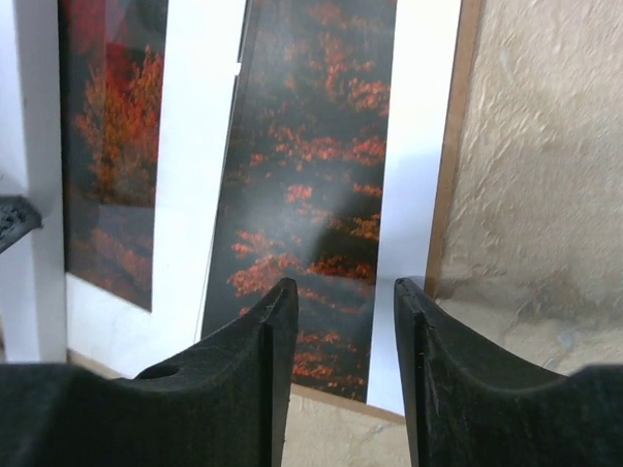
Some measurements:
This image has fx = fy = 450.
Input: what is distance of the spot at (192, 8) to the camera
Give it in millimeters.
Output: 138mm
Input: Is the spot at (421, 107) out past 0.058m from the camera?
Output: yes
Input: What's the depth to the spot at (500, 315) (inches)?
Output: 6in
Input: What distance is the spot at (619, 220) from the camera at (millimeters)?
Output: 116mm
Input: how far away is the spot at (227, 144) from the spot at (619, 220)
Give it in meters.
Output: 0.12m
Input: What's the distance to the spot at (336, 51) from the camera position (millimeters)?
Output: 127mm
